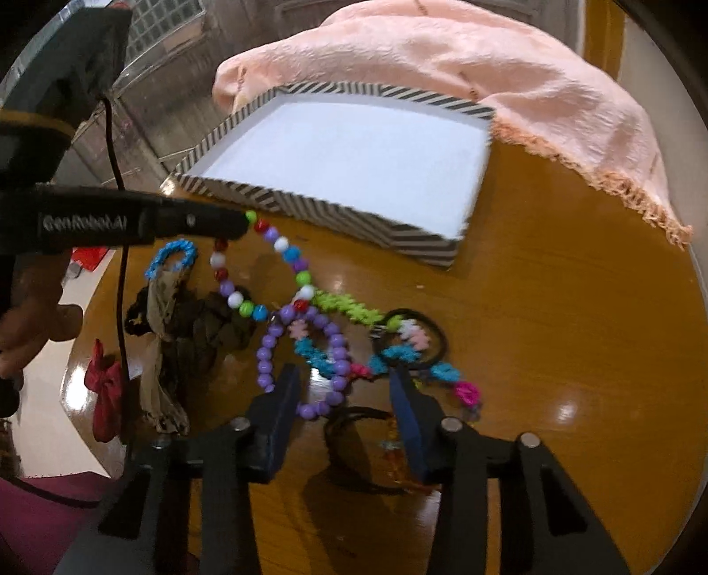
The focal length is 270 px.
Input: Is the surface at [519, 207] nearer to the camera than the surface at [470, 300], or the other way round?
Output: surface at [470, 300]
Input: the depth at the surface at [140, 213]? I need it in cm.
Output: 6.9
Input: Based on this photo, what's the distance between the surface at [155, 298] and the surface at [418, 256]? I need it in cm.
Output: 20.5
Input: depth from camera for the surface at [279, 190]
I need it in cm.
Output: 19.3
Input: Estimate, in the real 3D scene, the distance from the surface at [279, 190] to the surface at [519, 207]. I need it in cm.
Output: 21.1
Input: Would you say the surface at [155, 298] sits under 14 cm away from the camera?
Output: No
